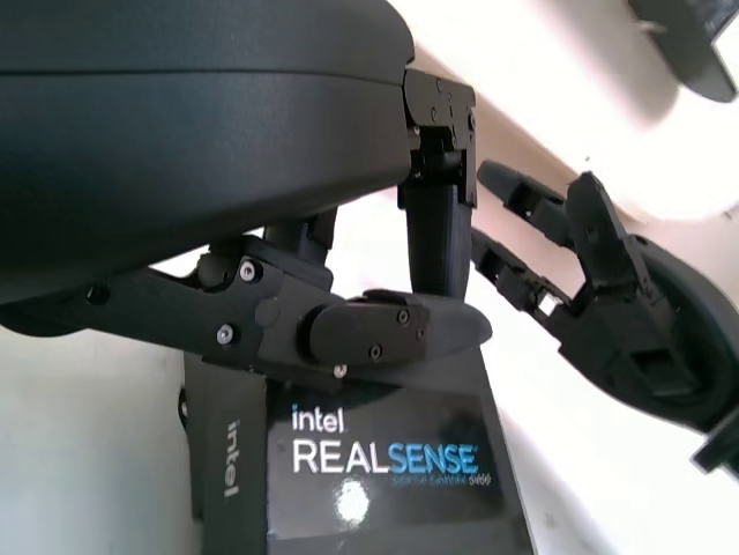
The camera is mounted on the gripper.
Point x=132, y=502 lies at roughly 5.0in from the camera.
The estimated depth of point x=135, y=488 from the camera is 5.1in.
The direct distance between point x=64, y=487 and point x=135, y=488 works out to 0.7in.
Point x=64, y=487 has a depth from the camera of 4.7in.
